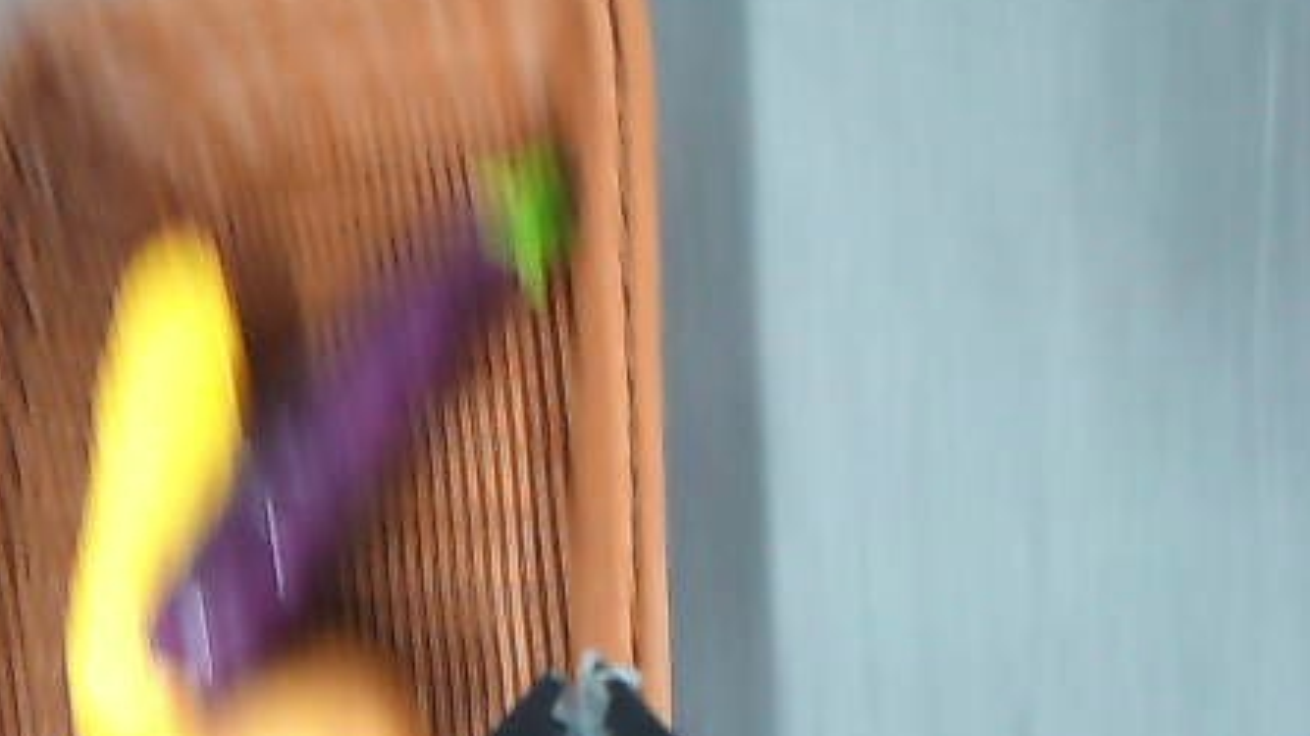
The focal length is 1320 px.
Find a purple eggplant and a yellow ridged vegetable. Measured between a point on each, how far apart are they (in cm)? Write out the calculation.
Purple eggplant: pixel (319, 457), depth ≈ 32.4 cm
Yellow ridged vegetable: pixel (169, 384), depth ≈ 35.2 cm
Difference across the image ≈ 4.9 cm
Depth difference = 35.2 - 32.4 = 2.8 cm
Straight-line distance = √(difference across the image² + depth difference²) = √(4.9² + 2.8²) = 5.6 cm
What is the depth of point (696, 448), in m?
0.38
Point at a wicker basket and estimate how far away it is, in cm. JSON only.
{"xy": [287, 89], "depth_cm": 38.5}
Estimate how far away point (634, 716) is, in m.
0.12
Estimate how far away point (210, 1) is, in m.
0.35
